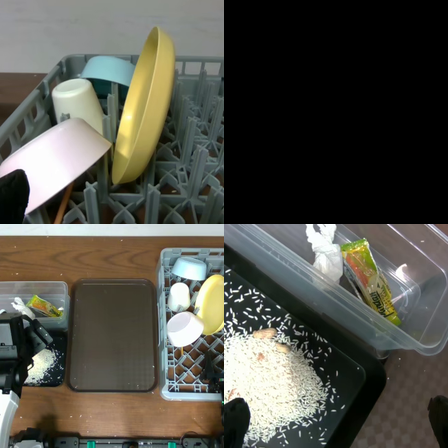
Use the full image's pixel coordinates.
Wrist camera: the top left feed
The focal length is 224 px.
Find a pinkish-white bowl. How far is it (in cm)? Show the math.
Position in the image: (53, 164)
Edges: (35, 138), (70, 183)
Size in pixels = √((70 − 35)² + (183 − 138)²) = 57 px
True size ≈ 5.0 cm
Distance from the camera = focal length × true size ÷ size in pixels = 224 × 5.0 ÷ 57 = 19.6 cm
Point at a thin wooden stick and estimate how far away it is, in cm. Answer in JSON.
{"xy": [60, 209], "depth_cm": 24.2}
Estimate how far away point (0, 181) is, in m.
0.08
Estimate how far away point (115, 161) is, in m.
0.31
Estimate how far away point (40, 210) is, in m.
0.20
